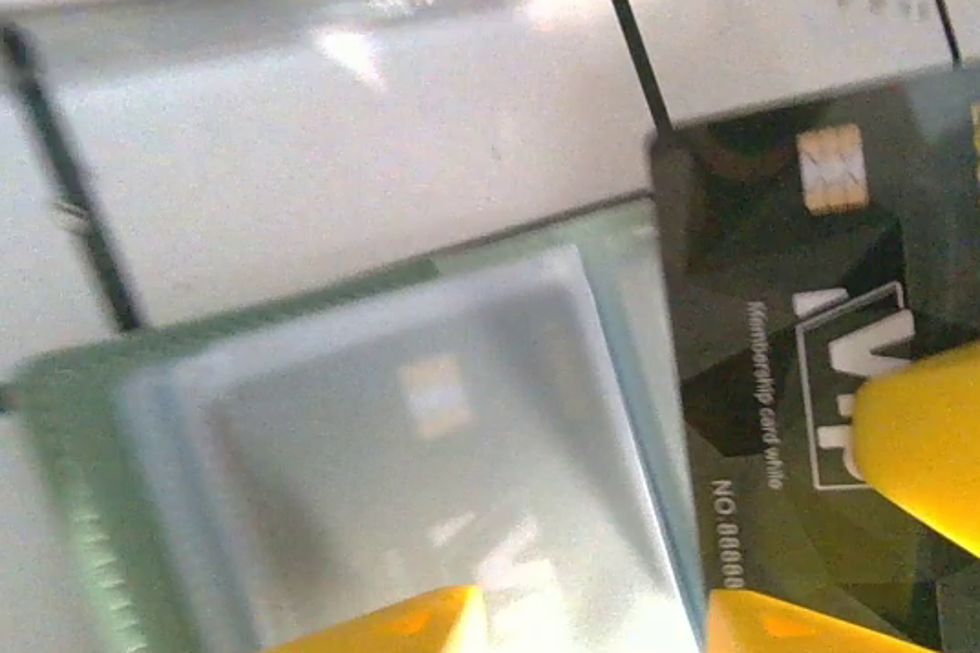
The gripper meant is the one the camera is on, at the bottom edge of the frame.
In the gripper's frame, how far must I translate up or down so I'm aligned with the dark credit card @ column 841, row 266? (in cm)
3.8cm up.
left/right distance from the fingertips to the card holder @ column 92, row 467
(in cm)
6.6cm to the left.
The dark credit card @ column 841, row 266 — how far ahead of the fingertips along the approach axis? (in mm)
31mm.
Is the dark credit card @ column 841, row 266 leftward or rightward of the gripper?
Right.
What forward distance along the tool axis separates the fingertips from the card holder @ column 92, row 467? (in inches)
0.3in.
